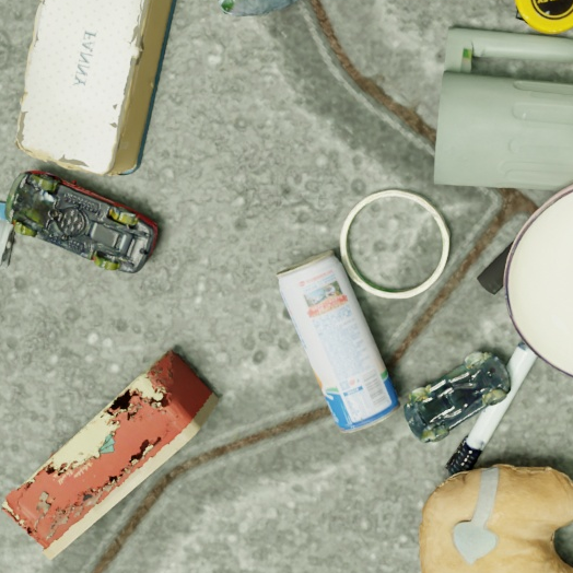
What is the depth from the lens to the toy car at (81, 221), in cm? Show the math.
Edges: (9, 194), (153, 250)
Physical size across the view ≈ 12.2 cm
Size in the image = sqrt((153 - 9)^2 + (250 - 194)^2) = 155 px
Focal length ≈ 1000 px
Depth = focal length * physical size / size in the image = 1000 * 12.2 / 155 = 78.7 cm
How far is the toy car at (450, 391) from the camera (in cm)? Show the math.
Edges: (408, 426), (505, 365)
Physical size across the view ≈ 8.9 cm
Size in the image = sqrt((505 - 408)^2 + (426 - 365)^2) = 115 px
Depth = focal length * physical size / size in the image = 1000 * 8.9 / 115 = 77.4 cm
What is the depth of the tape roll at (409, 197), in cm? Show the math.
Edges: (338, 241), (451, 241)
Physical size across the view ≈ 8.9 cm
Size in the image = 451 - 338 = 113 px
Depth = focal length * physical size / size in the image = 1000 * 8.9 / 113 = 78.8 cm
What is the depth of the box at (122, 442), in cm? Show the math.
Edges: (28, 532), (199, 376)
Physical size across the view ≈ 18.3 cm
Size in the image = sqrt((199 - 28)^2 + (532 - 376)^2) = 231 px
Depth = focal length * physical size / size in the image = 1000 * 18.3 / 231 = 79.2 cm
